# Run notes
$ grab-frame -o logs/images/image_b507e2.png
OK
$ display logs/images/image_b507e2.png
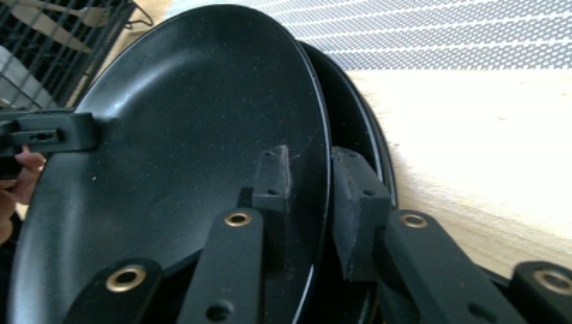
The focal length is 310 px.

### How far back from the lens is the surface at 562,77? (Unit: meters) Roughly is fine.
0.12 m

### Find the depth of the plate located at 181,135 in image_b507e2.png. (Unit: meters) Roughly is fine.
0.20 m

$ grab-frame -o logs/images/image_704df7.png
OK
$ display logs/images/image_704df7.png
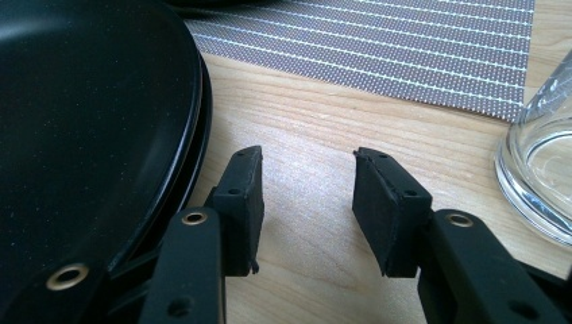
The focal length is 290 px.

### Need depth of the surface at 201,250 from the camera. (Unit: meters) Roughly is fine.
0.06 m

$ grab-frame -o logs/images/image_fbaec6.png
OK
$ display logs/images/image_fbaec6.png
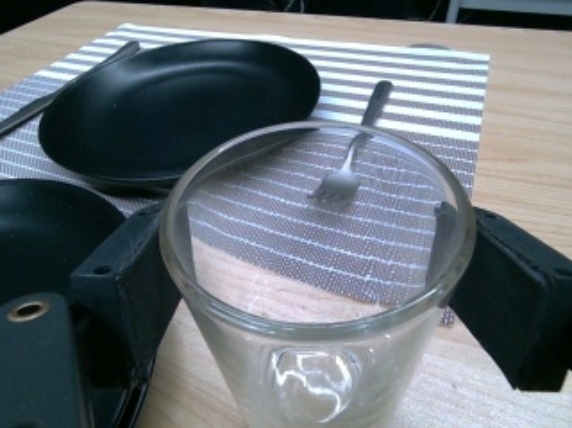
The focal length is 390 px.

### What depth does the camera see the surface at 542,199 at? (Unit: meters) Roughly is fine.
0.23 m

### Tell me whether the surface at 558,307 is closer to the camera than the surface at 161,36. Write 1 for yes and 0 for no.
1

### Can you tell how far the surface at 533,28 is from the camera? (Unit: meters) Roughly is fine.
1.71 m

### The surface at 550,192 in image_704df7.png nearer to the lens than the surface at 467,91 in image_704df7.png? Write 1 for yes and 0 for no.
1

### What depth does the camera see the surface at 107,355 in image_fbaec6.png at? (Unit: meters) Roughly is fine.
0.07 m

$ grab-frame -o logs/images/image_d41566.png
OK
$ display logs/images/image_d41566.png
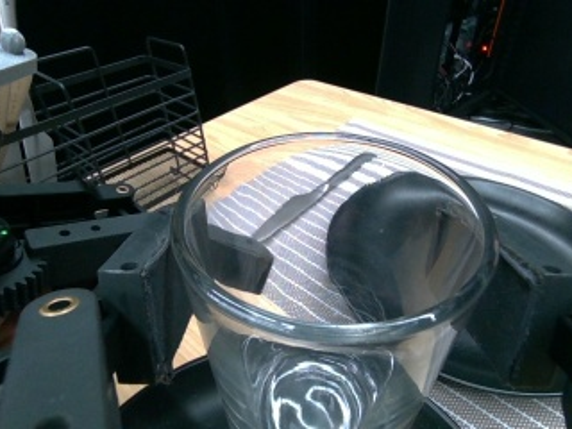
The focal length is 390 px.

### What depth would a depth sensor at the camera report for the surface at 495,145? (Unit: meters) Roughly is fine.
0.45 m

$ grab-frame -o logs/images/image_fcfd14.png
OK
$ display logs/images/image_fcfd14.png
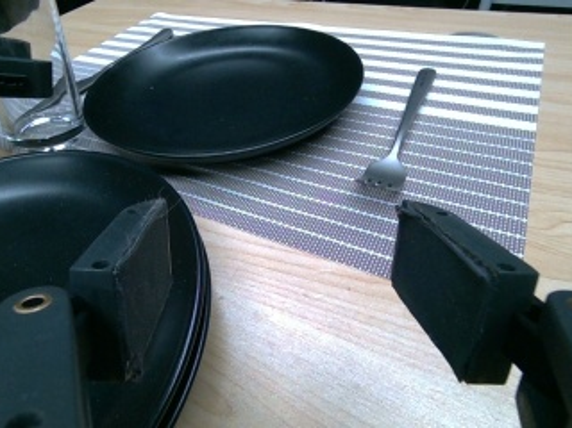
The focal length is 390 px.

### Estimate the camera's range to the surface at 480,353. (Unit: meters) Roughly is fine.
0.08 m

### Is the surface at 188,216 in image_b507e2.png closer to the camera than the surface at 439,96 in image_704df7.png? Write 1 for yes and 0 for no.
0

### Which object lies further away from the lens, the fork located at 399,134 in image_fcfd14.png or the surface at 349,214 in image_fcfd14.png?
The fork located at 399,134 in image_fcfd14.png

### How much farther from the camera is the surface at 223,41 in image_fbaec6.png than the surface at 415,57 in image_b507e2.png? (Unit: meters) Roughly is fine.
0.21 m

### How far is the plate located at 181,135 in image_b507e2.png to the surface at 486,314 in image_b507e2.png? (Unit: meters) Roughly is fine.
0.19 m

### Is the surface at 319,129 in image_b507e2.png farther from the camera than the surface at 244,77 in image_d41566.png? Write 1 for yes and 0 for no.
0

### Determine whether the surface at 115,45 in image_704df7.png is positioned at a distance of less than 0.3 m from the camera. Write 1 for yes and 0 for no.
1

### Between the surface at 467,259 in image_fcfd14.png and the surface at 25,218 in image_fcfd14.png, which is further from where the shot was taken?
The surface at 25,218 in image_fcfd14.png

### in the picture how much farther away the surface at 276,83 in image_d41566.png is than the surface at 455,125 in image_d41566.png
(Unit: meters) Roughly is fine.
1.08 m

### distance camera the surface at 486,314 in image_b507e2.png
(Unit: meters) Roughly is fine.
0.05 m

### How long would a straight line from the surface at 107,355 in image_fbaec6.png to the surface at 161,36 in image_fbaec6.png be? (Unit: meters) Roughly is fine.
0.48 m

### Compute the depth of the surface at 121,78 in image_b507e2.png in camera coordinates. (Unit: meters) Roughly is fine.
0.22 m

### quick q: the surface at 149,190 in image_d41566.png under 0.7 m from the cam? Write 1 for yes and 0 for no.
1

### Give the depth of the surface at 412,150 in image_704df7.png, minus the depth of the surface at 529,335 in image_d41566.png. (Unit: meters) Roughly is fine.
0.05 m

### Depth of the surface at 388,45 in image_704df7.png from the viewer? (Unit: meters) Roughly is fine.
0.16 m

